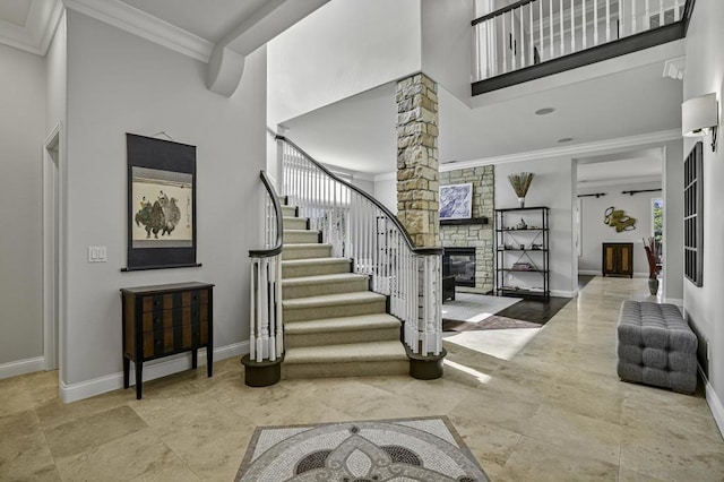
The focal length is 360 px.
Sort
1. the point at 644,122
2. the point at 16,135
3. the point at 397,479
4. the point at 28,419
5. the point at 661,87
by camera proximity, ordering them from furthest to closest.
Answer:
the point at 644,122 > the point at 661,87 > the point at 16,135 > the point at 28,419 > the point at 397,479

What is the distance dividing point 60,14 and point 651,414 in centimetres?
511

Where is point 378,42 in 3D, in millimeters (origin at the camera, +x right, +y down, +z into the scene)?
(188, -2281, 4109)

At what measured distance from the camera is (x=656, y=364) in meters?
2.77

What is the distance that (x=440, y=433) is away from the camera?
2.16 meters

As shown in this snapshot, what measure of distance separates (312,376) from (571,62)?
14.4 feet

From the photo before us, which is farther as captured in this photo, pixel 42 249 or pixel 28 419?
pixel 42 249

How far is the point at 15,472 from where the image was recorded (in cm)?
183

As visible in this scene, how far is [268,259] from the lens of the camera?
2.92 metres

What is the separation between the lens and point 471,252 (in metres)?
8.10

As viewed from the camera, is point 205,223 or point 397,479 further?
point 205,223

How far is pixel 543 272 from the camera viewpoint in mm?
7086

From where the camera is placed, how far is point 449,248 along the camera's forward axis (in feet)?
27.6

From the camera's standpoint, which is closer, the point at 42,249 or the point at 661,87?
the point at 42,249

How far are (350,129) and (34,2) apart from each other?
3862mm

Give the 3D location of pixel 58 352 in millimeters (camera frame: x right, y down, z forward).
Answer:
(-2781, 1020, 3275)

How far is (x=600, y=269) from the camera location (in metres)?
11.1

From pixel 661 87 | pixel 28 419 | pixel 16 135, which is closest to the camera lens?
pixel 28 419

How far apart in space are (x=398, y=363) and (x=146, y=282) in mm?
2243

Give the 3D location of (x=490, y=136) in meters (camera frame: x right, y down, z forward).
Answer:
(2.20, -1.80, 6.14)

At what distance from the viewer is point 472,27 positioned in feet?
15.7

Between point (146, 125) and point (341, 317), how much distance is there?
2.44 m

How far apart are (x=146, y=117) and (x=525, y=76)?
4.20 meters
